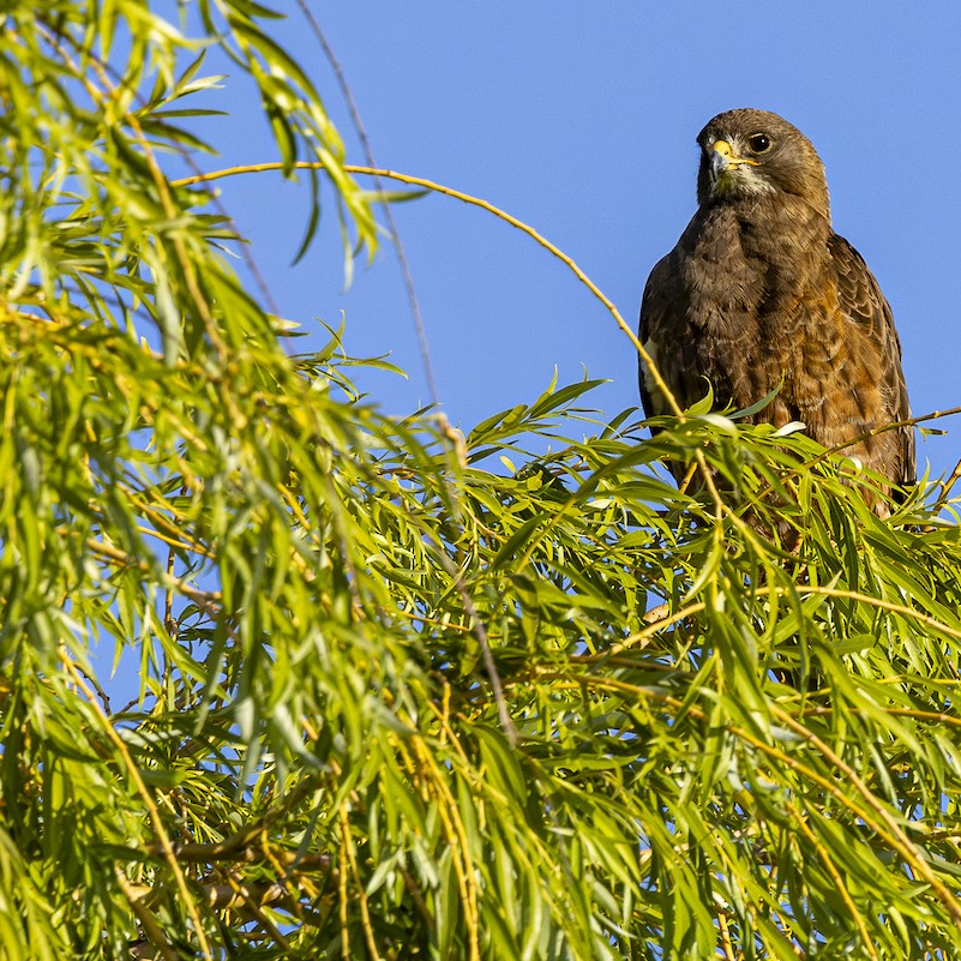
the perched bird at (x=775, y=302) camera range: 2.2 meters
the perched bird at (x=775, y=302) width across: 0.2 meters
